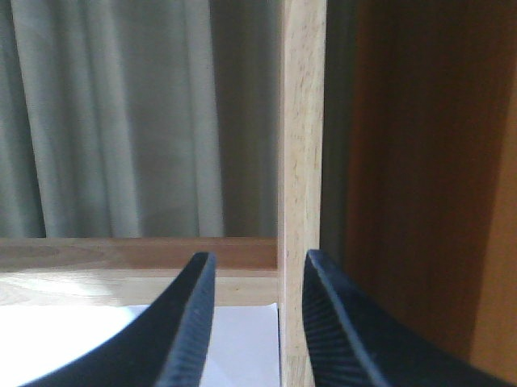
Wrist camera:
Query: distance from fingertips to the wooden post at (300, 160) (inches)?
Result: 2.1 inches
